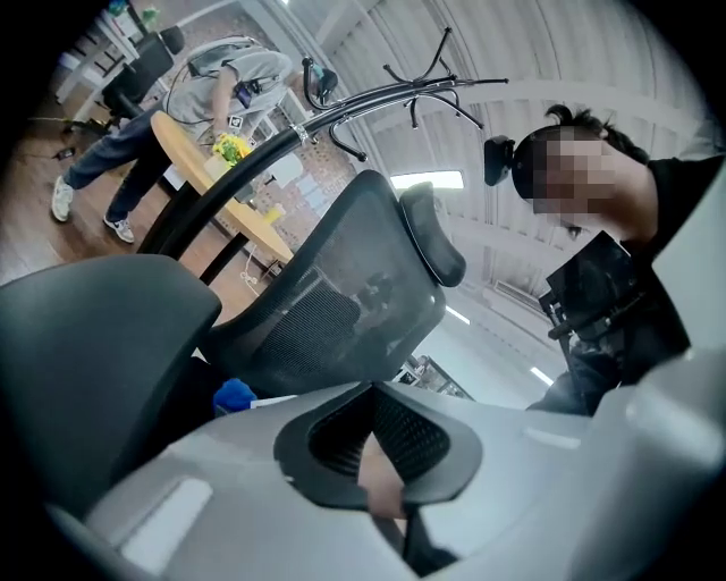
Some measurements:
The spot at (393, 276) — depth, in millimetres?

400 mm

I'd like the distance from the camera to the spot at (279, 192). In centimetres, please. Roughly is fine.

207 cm

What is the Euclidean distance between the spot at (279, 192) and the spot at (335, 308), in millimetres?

2566 mm

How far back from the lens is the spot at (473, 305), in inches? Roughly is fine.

121 in

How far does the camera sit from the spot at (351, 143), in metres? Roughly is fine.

2.12 m

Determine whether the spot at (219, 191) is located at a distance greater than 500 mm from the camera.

no

